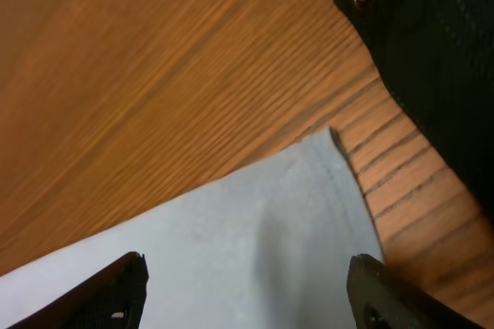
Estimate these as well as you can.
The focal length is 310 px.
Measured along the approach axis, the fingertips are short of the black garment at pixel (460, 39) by 2 inches.
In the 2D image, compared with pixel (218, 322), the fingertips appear higher.
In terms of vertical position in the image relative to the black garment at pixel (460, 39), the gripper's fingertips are further down.
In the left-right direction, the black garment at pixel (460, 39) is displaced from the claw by 3 inches right.
